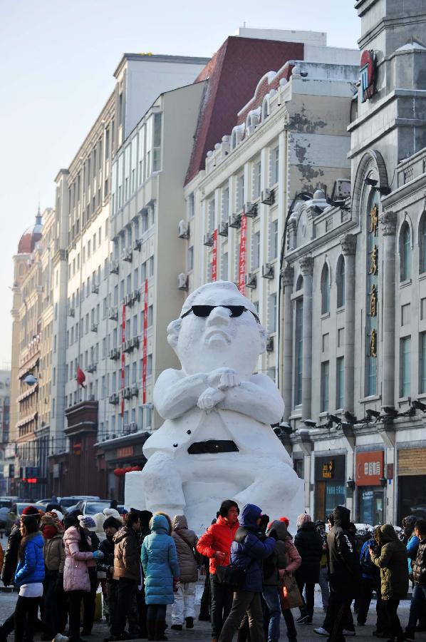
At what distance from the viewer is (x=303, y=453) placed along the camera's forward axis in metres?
45.7

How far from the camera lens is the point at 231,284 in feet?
65.6

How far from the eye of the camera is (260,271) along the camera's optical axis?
5097 cm

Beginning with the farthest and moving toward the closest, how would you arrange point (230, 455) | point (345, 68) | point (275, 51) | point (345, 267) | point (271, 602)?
point (275, 51) → point (345, 68) → point (345, 267) → point (230, 455) → point (271, 602)

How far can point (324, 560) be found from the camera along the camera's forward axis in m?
17.0

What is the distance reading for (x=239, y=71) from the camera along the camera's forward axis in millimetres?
61312

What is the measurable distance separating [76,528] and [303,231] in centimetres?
3299

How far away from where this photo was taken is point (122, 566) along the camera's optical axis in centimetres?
1395

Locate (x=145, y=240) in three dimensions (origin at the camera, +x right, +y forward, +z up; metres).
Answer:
(-3.56, 67.19, 4.27)

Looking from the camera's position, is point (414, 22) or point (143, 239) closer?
point (414, 22)

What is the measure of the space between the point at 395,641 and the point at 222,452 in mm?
5065

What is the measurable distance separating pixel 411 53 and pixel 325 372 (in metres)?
12.0

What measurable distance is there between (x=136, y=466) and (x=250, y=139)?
18.8 meters

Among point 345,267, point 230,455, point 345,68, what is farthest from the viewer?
point 345,68

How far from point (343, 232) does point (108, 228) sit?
38.0m

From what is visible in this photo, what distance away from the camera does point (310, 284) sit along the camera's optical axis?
45.6m

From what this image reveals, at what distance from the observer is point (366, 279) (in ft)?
131

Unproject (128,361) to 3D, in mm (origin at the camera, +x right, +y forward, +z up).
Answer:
(-4616, 69500, -2201)

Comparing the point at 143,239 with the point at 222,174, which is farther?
the point at 143,239

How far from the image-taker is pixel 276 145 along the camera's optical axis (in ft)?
165

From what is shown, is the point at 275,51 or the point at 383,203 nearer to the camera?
the point at 383,203

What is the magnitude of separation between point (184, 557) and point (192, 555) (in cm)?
16

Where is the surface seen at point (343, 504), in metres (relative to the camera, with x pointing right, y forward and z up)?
(4.27, 41.56, -6.00)
